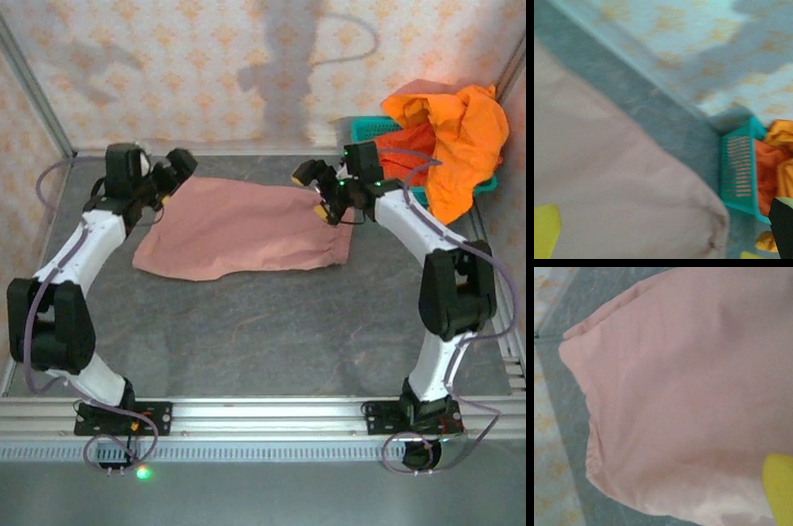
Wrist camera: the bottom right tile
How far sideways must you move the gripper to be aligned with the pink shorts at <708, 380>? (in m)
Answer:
right 0.062
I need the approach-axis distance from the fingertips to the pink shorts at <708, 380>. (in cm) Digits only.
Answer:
13.7
